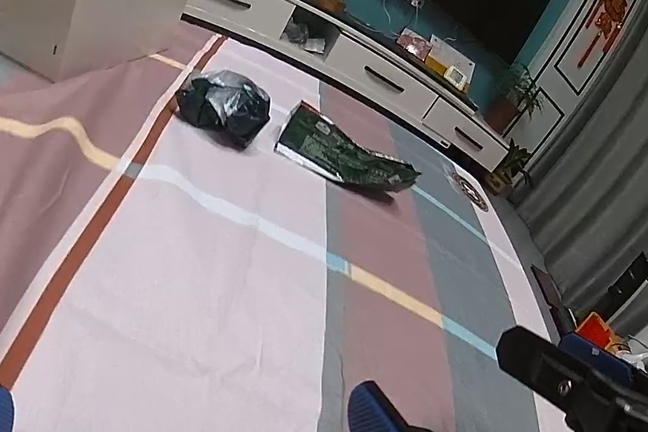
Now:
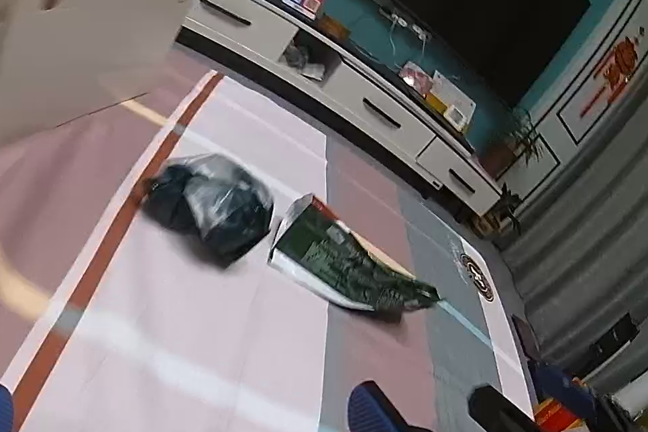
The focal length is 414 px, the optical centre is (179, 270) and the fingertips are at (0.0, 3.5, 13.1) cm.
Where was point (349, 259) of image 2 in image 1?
[337, 147]
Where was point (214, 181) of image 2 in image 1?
[226, 87]
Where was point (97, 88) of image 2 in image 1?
[132, 44]
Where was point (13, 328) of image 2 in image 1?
[95, 173]
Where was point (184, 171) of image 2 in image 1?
[204, 82]
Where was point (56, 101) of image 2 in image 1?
[104, 48]
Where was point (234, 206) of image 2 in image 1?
[242, 101]
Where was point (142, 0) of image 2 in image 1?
out of view
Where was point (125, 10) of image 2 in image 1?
out of view
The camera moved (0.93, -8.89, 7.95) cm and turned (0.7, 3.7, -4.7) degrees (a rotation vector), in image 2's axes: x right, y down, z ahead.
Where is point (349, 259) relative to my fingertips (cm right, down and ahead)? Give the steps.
Same point in image 1: (337, 147)
Lens distortion: too large to triangulate
Estimated depth: about 27.3 cm
Right of the camera: about 11.9 cm
Down from the camera: about -0.8 cm
From the fingertips = (right, down, depth) - fingertips = (11.9, -0.8, 27.3) - (0.0, 3.5, 13.1) = (11.9, -4.3, 14.2) cm
Between the fingers? no
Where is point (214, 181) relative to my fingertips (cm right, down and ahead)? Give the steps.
Same point in image 1: (226, 87)
Lens distortion: too large to triangulate
Estimated depth: about 23.1 cm
Right of the camera = (x - centre x) * depth / focal length = (214 - 179) * 23.1 / 414 = 2.0 cm
Down from the camera = (y - centre y) * depth / focal length = (181 - 270) * 23.1 / 414 = -5.0 cm
From the fingertips = (right, down, depth) - fingertips = (2.0, -5.0, 23.1) - (0.0, 3.5, 13.1) = (2.0, -8.5, 10.0) cm
Between the fingers? no
